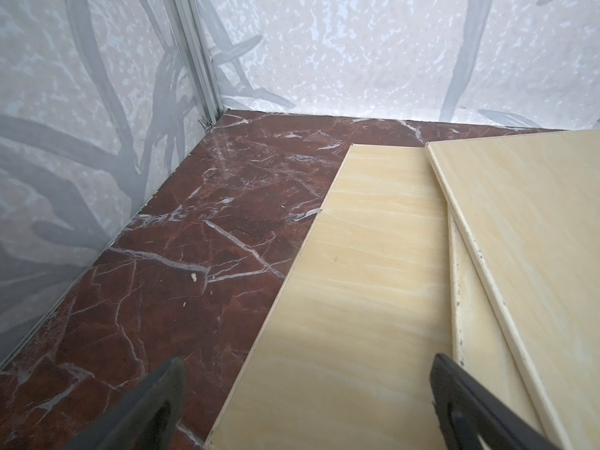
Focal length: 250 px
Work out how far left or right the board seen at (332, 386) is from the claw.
About 0.015 m to the right.

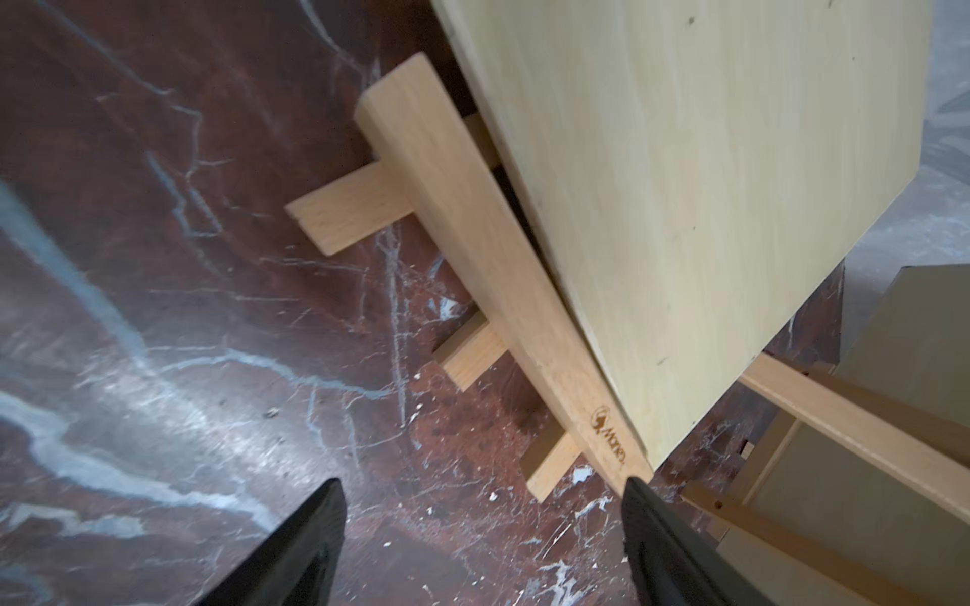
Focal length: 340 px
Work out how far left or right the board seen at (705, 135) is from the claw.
About 0.089 m to the right.

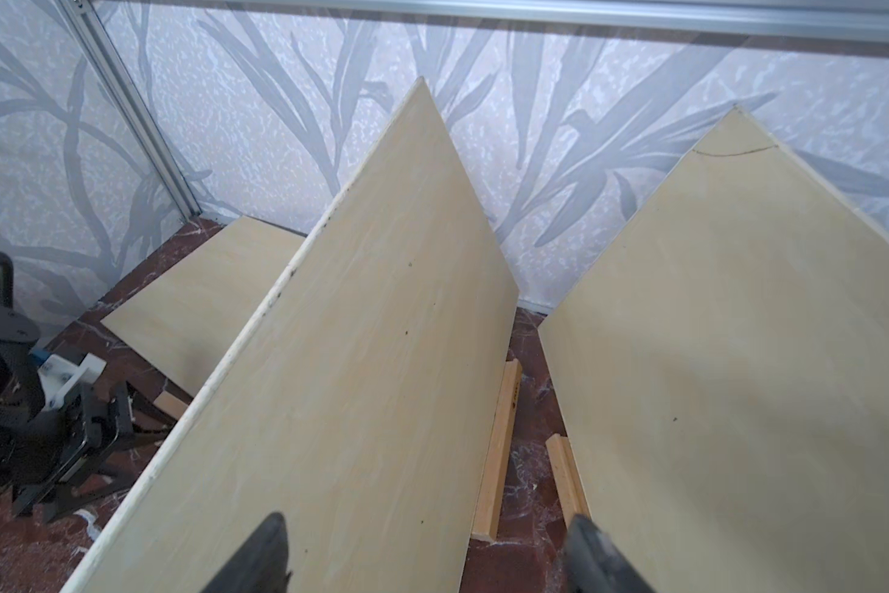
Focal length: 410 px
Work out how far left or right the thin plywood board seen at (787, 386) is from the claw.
About 0.235 m to the right.

